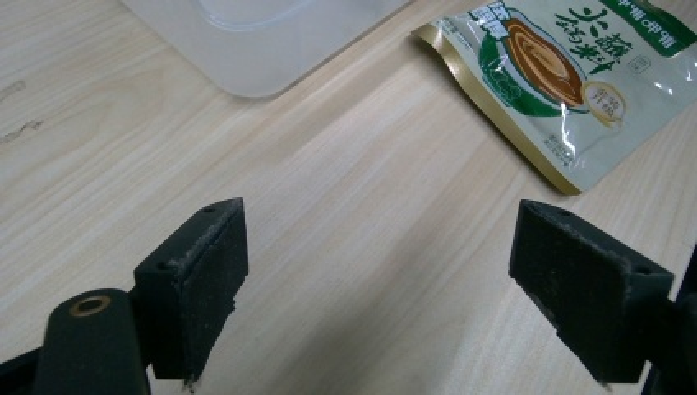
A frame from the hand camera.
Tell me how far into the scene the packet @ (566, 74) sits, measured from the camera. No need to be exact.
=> ~20 cm.
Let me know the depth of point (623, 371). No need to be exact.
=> ~7 cm.
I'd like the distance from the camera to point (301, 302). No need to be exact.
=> ~14 cm.
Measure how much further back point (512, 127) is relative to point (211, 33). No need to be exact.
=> ~6 cm.
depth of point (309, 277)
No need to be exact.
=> ~15 cm.
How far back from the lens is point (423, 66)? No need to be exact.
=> ~20 cm.
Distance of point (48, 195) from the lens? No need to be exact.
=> ~15 cm.
